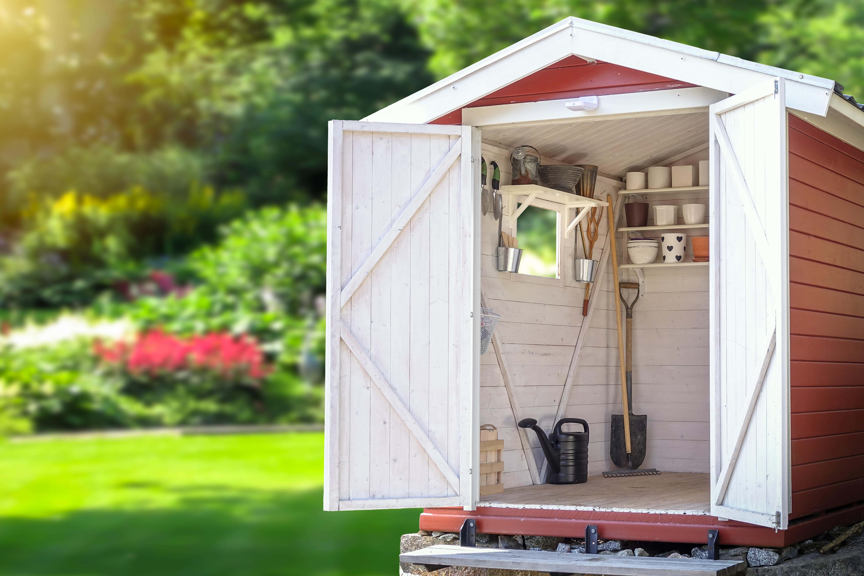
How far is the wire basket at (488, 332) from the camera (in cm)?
613.3
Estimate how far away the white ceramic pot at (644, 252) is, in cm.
756.2
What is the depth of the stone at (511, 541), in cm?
554.3
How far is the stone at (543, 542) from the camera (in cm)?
549.6
